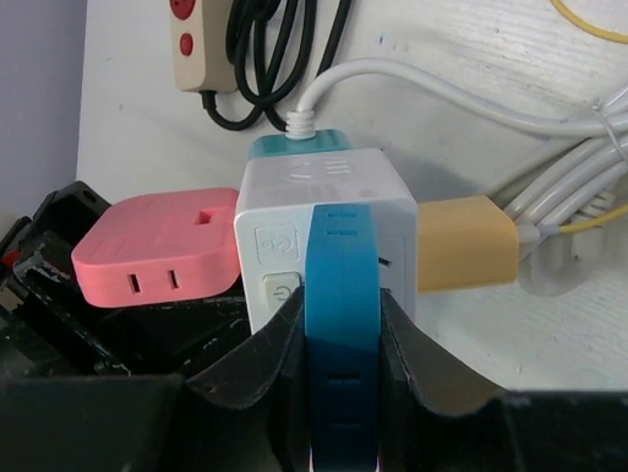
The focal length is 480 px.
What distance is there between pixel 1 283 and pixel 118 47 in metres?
0.351

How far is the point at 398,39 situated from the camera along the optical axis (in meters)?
0.270

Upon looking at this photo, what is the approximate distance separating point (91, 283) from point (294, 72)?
0.677ft

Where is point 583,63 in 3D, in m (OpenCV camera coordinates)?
(0.122, -0.079, 0.210)

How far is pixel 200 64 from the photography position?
0.336 metres

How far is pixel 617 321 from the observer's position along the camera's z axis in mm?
214

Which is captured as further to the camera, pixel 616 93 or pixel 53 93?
pixel 53 93

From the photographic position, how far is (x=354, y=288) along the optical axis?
0.369 feet

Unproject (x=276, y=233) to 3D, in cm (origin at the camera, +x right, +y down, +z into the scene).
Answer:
(-1.2, -0.1, 15.3)

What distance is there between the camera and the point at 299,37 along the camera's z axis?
316mm

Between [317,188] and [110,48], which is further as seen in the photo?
[110,48]

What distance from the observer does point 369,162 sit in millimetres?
186

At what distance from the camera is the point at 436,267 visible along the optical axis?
0.185m

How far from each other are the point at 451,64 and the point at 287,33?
11.2 centimetres

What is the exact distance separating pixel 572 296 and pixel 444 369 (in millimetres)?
178

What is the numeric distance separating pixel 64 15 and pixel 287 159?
443 millimetres

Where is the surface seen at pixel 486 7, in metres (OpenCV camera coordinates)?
(0.086, -0.114, 0.235)

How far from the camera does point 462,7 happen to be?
243mm

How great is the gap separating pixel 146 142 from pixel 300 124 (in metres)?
0.280

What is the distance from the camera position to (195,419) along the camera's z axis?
0.044m

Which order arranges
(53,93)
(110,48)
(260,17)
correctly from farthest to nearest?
(53,93), (110,48), (260,17)

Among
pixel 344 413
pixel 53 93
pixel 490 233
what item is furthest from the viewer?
pixel 53 93

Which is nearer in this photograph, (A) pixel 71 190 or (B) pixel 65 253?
(B) pixel 65 253
